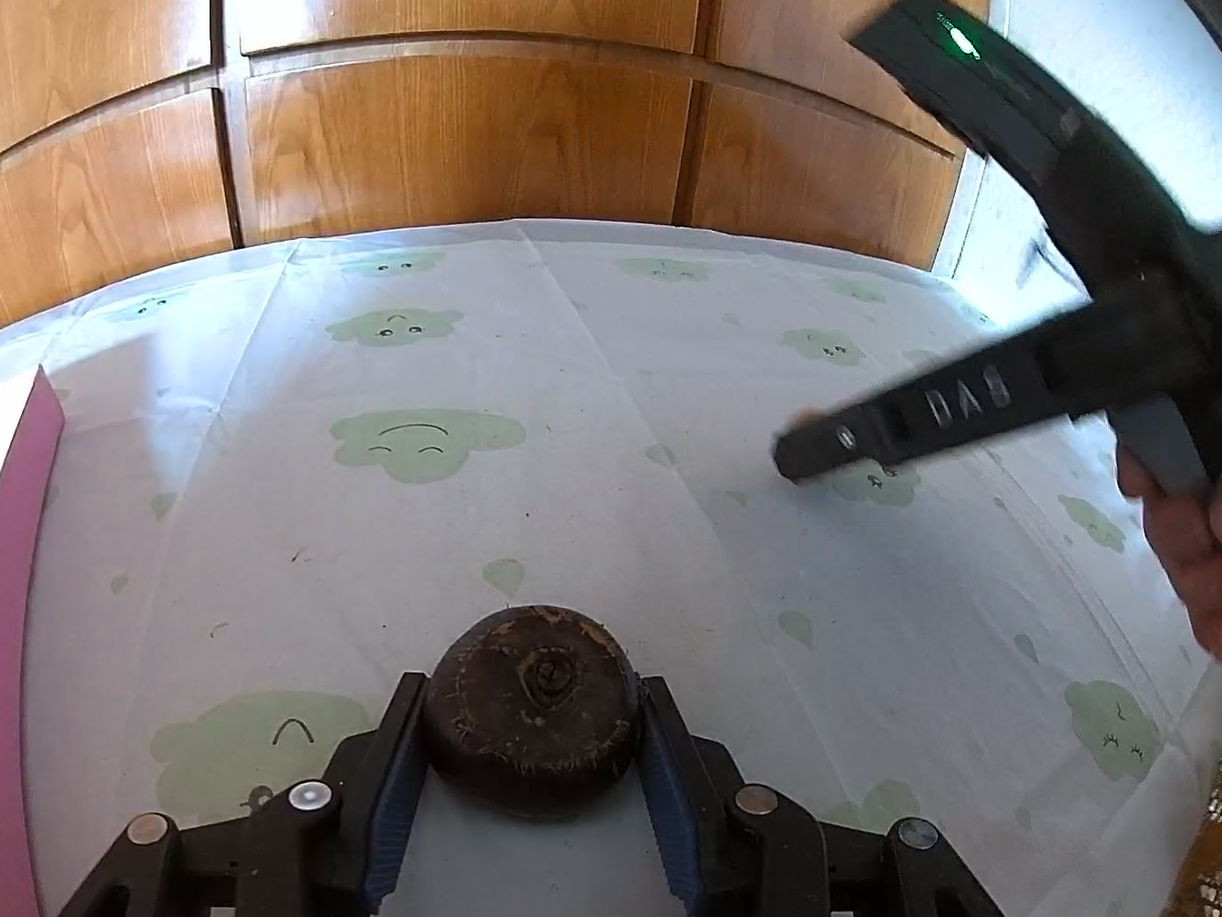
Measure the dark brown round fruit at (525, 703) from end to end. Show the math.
Actual span: about 4.0 cm
Edge pixels: (440, 661), (631, 757)
Span in pixels = sqrt((631 - 440)^2 + (757 - 661)^2) = 214 px
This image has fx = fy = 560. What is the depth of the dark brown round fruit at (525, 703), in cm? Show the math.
Depth = focal length * actual span / span in pixels = 560 * 4.0 / 214 = 10.5 cm
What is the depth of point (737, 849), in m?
0.065
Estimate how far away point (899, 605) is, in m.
0.150
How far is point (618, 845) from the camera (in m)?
0.101
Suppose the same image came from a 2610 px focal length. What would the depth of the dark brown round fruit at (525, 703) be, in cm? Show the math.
Depth = focal length * actual span / span in pixels = 2610 * 4.0 / 214 = 48.8 cm
